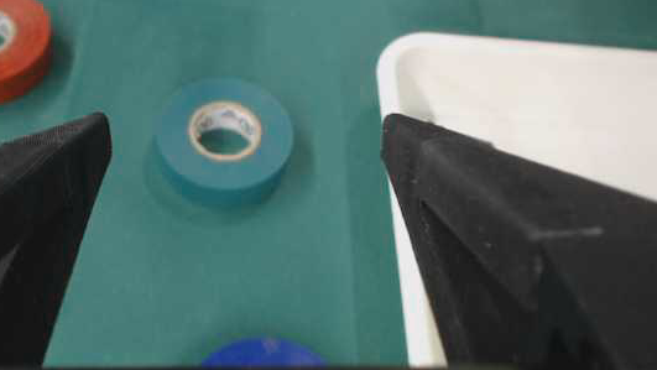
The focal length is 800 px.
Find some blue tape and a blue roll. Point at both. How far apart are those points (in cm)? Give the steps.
Blue tape: pixel (254, 352), depth ≈ 33.2 cm
Blue roll: pixel (243, 176), depth ≈ 38.4 cm
Offset in the image plane ≈ 6.8 cm
Depth offset = 38.4 - 33.2 = 5.2 cm
Straight-line distance = sqrt(offset in the image plane^2 + depth offset^2) = sqrt(6.8^2 + 5.2^2) = 8.6 cm
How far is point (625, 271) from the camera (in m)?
0.080
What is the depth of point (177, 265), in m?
0.369
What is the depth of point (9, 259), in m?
0.127
